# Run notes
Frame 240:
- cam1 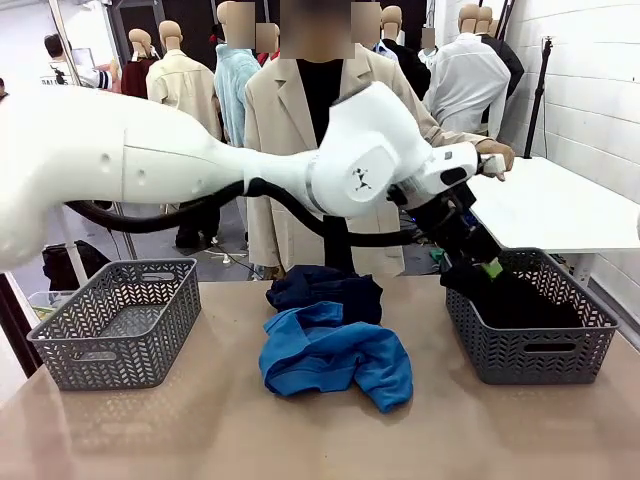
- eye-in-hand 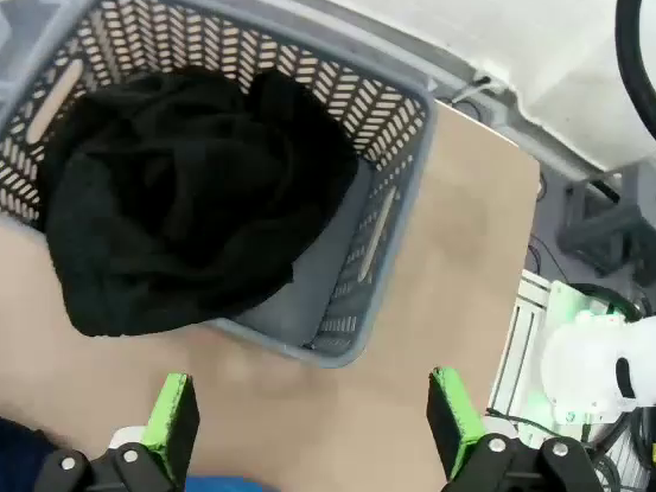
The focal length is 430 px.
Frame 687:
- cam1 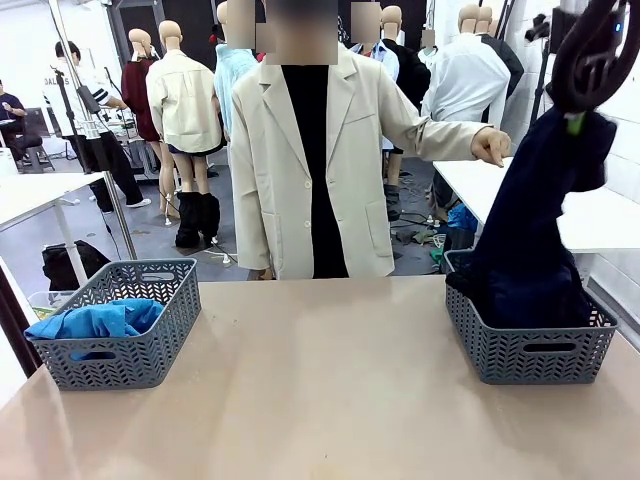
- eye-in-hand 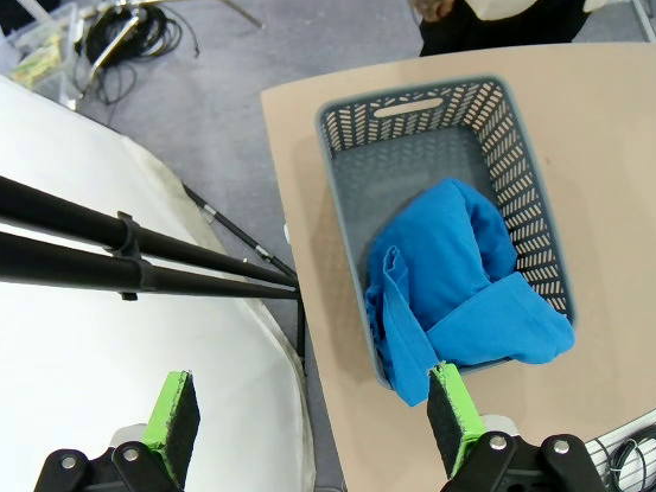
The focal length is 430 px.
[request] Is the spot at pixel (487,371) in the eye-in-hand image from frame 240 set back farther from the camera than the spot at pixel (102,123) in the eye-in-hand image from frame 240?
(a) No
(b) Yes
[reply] b
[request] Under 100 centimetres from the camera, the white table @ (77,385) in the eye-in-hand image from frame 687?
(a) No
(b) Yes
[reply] b
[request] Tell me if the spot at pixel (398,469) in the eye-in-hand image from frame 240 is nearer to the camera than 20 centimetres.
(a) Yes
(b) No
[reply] b
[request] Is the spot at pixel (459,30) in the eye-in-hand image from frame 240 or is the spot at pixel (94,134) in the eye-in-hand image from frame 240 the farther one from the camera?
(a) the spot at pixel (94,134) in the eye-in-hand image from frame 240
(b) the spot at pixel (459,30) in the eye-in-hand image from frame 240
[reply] b
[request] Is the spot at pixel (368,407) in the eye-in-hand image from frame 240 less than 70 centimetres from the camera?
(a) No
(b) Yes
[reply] b
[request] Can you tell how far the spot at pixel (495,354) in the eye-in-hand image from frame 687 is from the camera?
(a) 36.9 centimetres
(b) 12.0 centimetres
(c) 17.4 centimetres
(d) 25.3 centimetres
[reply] a
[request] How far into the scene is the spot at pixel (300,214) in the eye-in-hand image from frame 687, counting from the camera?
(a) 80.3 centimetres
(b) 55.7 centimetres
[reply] b
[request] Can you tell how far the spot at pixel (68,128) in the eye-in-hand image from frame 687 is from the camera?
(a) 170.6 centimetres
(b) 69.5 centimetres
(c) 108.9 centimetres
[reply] c
